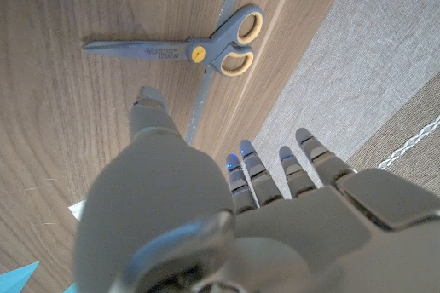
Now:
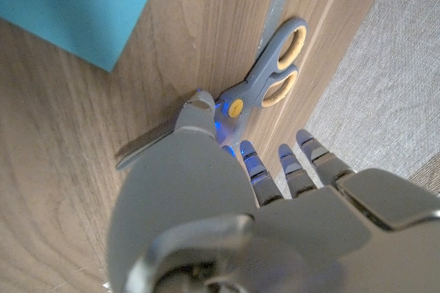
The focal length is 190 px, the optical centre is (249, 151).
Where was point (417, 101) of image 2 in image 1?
[359, 92]
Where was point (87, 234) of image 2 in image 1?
[60, 144]
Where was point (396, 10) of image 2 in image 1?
[348, 13]
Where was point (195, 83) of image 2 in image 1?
[162, 29]
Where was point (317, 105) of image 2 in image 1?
[283, 90]
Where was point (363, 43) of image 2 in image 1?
[323, 39]
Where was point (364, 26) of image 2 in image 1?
[324, 24]
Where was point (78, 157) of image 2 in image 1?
[59, 64]
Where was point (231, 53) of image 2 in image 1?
[194, 12]
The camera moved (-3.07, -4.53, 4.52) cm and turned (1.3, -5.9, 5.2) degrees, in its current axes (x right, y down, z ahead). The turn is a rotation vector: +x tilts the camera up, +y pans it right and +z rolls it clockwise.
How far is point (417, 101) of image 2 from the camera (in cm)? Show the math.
In image 1: (359, 92)
Lens distortion: small, but non-square pixels can throw off triangulation
Depth ≈ 31.3 cm
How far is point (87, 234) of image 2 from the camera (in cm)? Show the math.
In image 1: (60, 144)
Lens distortion: small, but non-square pixels can throw off triangulation
Depth ≈ 14.3 cm
